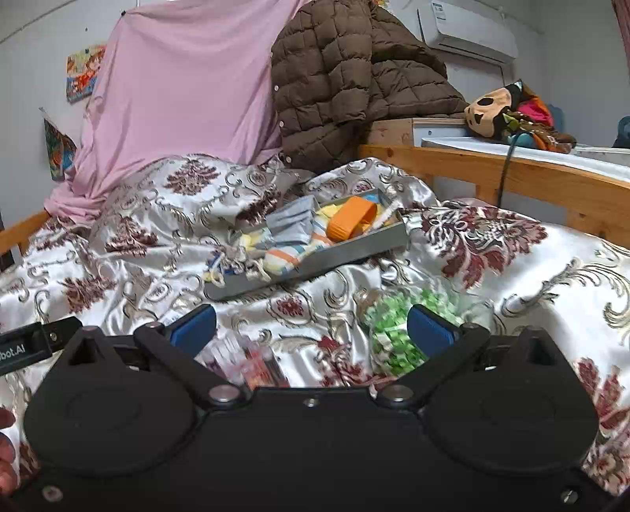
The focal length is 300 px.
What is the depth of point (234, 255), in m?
0.477
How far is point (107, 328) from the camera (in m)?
0.379
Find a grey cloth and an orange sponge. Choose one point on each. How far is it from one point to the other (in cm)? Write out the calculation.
Grey cloth: at (293, 220), depth ~ 47.6 cm
Orange sponge: at (352, 220), depth ~ 46.1 cm
Difference in the image plane ~ 9.3 cm
Depth difference = 47.6 - 46.1 = 1.5 cm
Total distance = sqrt(difference in the image plane**2 + depth difference**2) = sqrt(9.3**2 + 1.5**2) = 9.4 cm
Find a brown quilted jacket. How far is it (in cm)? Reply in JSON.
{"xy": [346, 78], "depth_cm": 76.1}
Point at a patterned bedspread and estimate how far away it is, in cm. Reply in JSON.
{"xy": [512, 252], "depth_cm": 30.7}
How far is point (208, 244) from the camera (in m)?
0.708
